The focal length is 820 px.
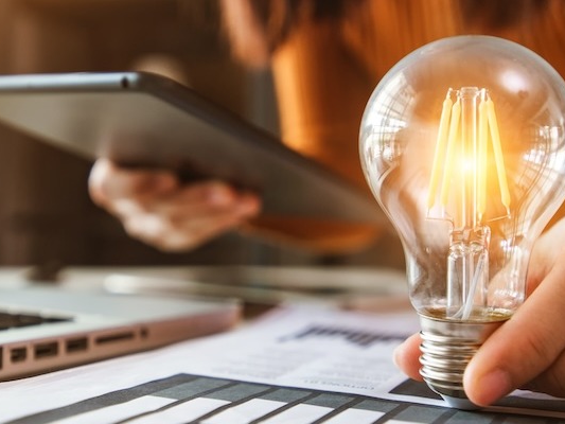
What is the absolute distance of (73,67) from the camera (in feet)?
6.90

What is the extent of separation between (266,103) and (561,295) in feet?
6.01

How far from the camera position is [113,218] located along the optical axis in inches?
80.6

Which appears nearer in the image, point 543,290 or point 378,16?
point 543,290

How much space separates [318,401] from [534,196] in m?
0.11

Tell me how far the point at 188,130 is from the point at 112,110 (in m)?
0.05

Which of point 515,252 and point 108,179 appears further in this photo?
point 108,179

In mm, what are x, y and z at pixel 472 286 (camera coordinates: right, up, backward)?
(71, -28, -320)

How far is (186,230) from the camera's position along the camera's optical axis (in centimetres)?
89

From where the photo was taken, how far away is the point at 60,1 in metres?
1.94

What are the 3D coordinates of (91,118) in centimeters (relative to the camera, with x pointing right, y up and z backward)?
(-12, 6, -49)

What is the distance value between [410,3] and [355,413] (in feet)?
2.53

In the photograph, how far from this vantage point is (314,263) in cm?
193

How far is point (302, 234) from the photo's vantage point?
1102mm

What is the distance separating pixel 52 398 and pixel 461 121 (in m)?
0.18

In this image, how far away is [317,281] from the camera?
0.96 meters

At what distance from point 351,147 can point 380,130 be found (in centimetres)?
82

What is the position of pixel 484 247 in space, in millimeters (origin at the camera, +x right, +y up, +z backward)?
(77, -14, -324)

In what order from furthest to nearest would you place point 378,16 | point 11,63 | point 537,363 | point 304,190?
point 11,63
point 378,16
point 304,190
point 537,363

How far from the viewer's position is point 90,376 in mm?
337

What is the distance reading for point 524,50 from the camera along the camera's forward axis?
319mm

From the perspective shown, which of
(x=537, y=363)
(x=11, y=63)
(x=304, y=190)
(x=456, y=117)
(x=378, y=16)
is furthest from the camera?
(x=11, y=63)
